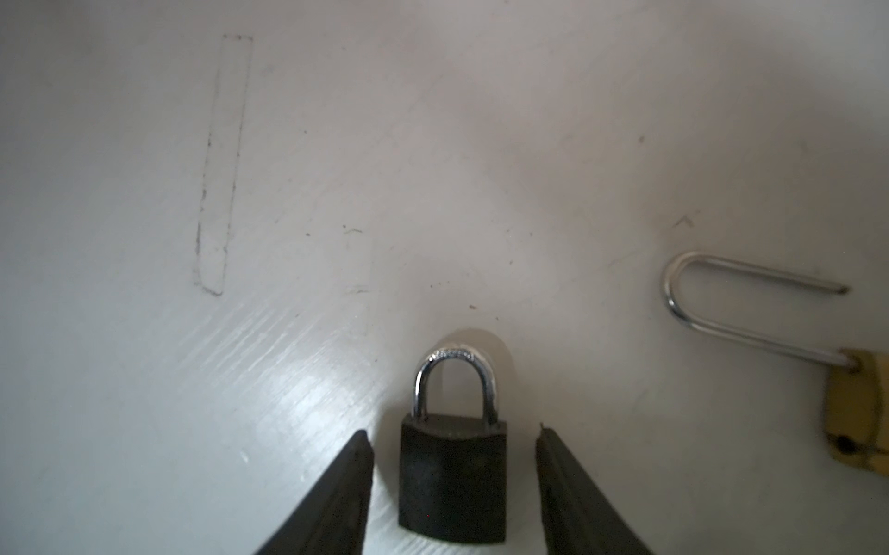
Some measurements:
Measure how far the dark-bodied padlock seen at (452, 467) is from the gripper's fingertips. 0.6 cm
